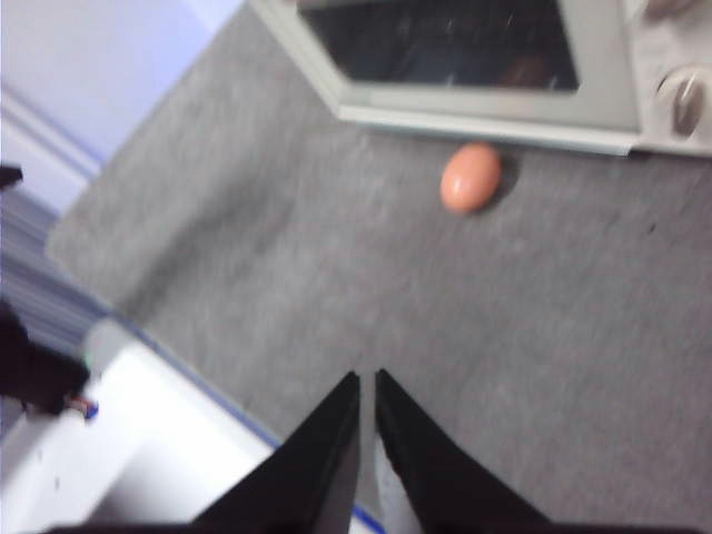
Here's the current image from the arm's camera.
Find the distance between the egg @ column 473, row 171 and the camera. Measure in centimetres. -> 38.6 centimetres
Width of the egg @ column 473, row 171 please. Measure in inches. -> 1.7 inches
